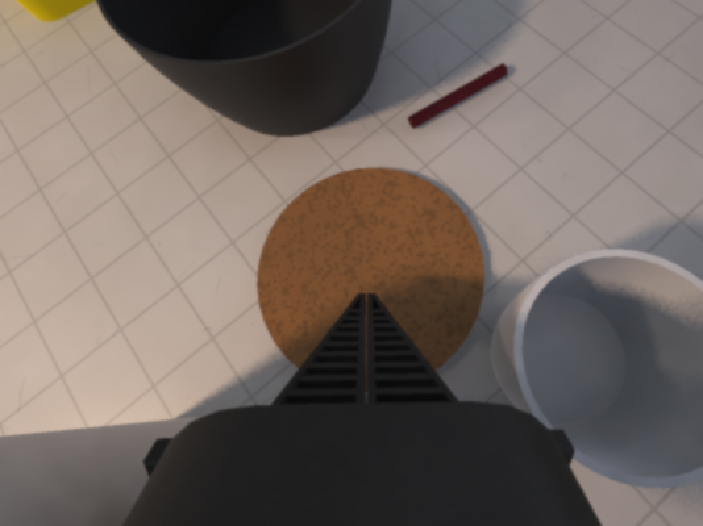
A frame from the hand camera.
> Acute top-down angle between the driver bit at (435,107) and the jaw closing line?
~30 deg
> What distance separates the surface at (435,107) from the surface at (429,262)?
~3.1 in
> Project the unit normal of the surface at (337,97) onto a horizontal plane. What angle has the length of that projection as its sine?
~74 deg
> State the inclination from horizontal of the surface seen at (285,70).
~86 deg
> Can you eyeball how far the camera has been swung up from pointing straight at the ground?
~17 deg
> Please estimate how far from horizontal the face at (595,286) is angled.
~84 deg
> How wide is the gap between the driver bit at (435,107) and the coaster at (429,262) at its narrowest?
~1.0 in
